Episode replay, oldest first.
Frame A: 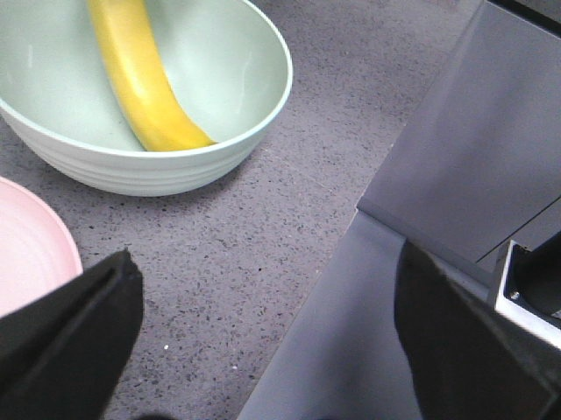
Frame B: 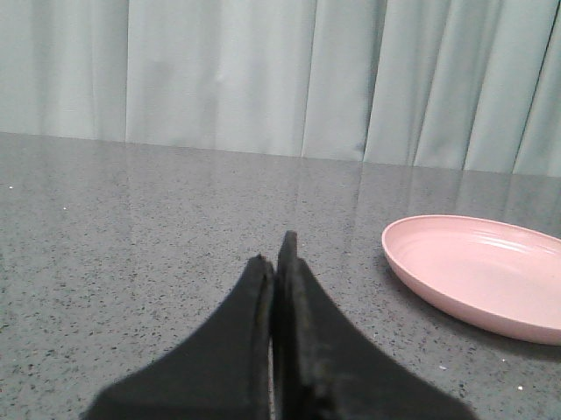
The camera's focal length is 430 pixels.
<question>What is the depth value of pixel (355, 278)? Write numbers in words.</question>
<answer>thirty-six centimetres</answer>
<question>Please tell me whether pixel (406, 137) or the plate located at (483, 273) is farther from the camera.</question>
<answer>pixel (406, 137)</answer>
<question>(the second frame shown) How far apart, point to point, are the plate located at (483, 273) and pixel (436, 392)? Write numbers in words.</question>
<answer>thirty-six centimetres</answer>
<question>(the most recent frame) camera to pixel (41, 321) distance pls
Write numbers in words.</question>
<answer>twenty-seven centimetres</answer>
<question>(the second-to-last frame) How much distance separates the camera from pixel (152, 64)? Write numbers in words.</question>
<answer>thirty-two centimetres</answer>
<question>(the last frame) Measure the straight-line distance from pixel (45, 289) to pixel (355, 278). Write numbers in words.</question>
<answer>twenty-three centimetres</answer>
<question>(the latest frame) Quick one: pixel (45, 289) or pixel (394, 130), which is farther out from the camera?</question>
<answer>pixel (394, 130)</answer>
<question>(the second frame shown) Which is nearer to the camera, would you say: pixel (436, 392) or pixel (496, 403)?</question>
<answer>pixel (436, 392)</answer>
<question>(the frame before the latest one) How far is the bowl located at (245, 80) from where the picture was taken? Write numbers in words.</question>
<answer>thirty-five centimetres</answer>
